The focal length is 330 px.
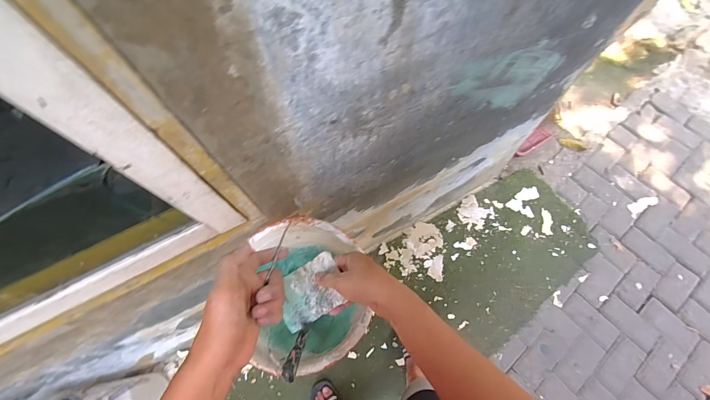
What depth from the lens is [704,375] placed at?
4.091 ft

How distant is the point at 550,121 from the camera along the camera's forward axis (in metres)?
1.704

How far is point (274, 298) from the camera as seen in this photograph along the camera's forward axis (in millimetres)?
375

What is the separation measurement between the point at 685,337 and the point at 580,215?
581 millimetres

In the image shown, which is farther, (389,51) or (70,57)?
(389,51)

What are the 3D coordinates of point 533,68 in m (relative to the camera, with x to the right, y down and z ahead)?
(0.399, -0.293, 0.737)

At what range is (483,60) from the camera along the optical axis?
0.588 meters

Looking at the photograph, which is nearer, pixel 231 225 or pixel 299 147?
pixel 299 147

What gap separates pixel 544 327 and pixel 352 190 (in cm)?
107.7

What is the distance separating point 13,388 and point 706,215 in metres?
2.556

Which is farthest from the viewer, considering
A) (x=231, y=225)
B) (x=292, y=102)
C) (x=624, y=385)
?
(x=624, y=385)

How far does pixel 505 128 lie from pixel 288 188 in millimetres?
717

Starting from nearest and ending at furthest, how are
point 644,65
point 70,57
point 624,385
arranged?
point 70,57 < point 624,385 < point 644,65

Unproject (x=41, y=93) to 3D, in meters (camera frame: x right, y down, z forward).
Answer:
(-0.260, -0.089, 0.274)

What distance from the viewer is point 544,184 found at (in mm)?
1534

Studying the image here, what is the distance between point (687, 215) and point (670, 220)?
0.079 m

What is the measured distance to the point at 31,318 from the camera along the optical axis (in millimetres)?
582

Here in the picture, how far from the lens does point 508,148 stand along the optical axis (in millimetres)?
1214

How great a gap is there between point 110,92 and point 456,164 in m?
0.932

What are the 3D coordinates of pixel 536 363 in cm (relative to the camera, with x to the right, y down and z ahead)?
(70.9, 64.0, 129.0)

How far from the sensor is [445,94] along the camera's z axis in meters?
0.622

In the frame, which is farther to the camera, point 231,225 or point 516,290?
point 516,290

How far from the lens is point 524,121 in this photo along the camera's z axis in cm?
104.1
